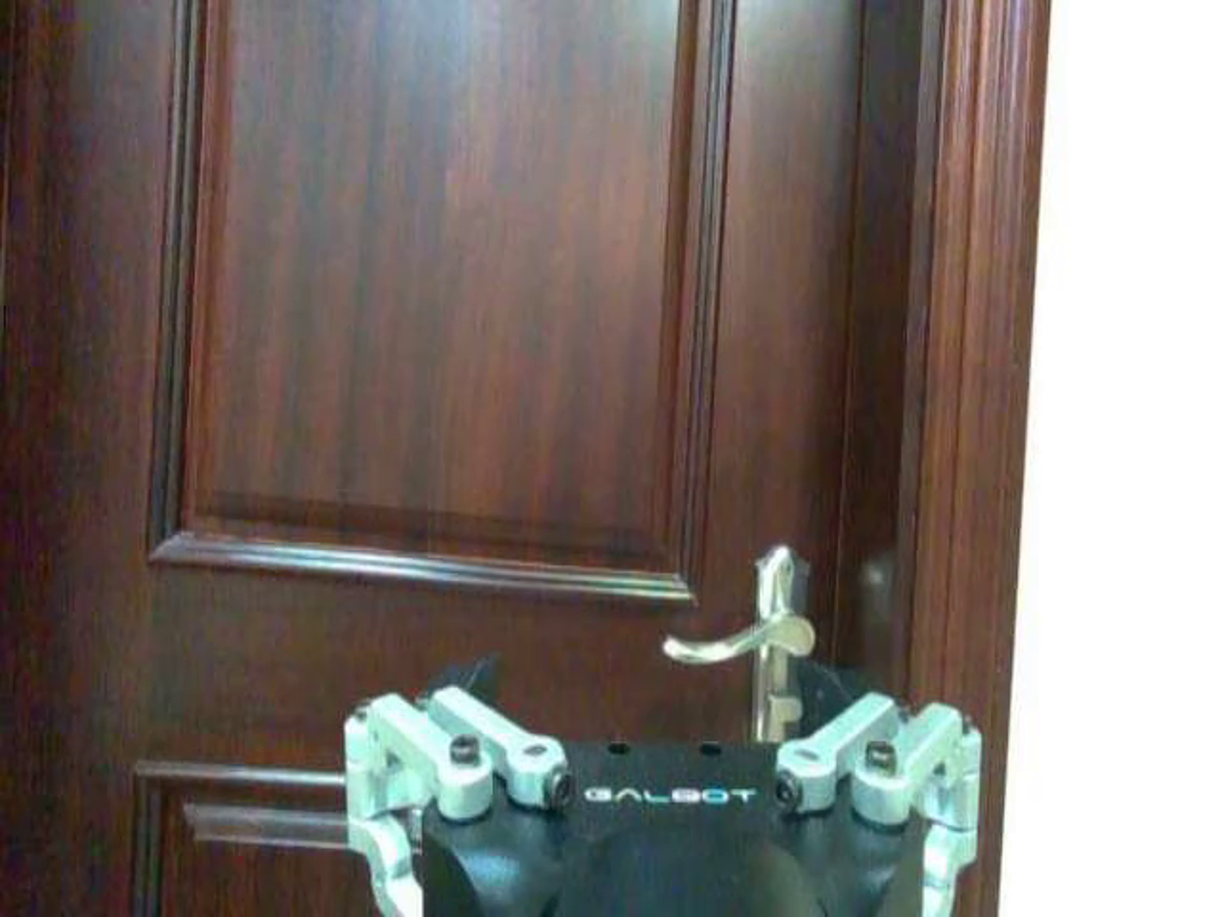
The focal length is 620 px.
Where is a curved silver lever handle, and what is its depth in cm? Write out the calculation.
Pixel: (791, 635)
Endpoints: (663, 647), (815, 633)
Apparent size = √((815 − 663)² + (647 − 633)²) = 153 px
Actual size ≈ 12.4 cm
Depth = focal length × actual size / apparent size = 620 × 12.4 / 153 = 50.2 cm
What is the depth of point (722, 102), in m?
0.515
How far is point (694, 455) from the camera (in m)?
0.517
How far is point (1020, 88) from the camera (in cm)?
41.2
